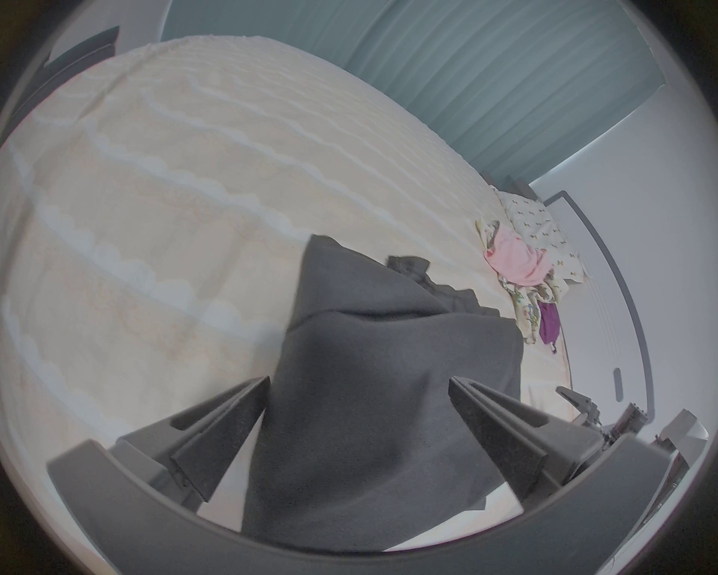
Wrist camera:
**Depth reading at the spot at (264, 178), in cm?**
14 cm

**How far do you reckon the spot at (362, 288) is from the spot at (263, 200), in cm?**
10 cm

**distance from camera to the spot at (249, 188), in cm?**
13 cm

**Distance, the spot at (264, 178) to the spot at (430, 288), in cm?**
17 cm

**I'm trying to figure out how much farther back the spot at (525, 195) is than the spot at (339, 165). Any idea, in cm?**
88 cm

